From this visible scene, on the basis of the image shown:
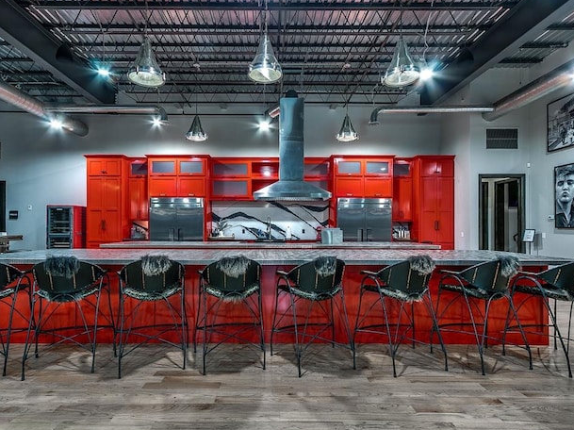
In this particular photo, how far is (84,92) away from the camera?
5889 millimetres

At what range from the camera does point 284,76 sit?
6.69 m

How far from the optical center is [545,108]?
19.8ft

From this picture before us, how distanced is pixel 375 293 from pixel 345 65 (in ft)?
13.9

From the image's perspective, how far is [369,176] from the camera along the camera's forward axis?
283 inches

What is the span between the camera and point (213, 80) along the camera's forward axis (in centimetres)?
680

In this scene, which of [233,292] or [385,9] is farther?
[385,9]

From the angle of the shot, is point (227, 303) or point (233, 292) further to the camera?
point (227, 303)

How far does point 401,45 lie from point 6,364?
4358mm

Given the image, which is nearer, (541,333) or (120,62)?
(541,333)

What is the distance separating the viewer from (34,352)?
10.1ft

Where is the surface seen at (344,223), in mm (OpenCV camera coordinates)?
(1198, 168, 7068)

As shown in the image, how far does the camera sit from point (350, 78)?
22.4 ft

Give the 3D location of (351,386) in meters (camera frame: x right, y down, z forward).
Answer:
(0.47, 1.25, 2.47)

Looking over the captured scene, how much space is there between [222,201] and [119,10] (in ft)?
13.5

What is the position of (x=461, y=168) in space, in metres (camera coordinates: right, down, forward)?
(3.53, -0.94, 6.87)

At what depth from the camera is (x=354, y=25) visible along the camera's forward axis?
474 cm

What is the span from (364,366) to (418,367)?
44 centimetres

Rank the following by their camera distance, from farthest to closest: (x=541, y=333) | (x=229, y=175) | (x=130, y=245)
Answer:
(x=229, y=175) → (x=130, y=245) → (x=541, y=333)

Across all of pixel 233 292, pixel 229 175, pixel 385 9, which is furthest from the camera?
pixel 229 175

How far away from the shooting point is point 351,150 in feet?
25.3

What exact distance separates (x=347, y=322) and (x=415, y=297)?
674 millimetres

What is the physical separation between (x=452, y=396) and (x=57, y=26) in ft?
20.3
